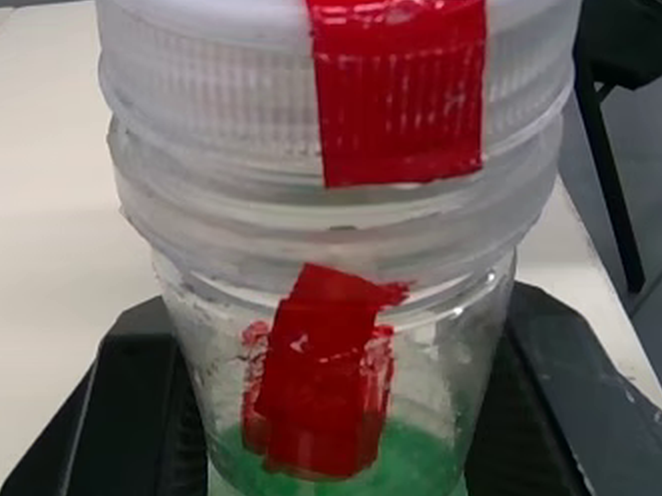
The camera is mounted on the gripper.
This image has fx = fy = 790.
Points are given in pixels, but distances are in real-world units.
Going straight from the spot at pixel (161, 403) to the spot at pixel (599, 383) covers 3.7 centimetres.
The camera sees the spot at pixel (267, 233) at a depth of 5.9 centimetres.
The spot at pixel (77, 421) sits 6.6 centimetres from the camera.
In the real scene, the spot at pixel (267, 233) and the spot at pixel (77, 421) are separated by 2.4 centimetres, point to point.
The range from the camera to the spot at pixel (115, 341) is 7.4 centimetres.
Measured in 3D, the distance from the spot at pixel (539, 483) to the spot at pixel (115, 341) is 3.9 centimetres.
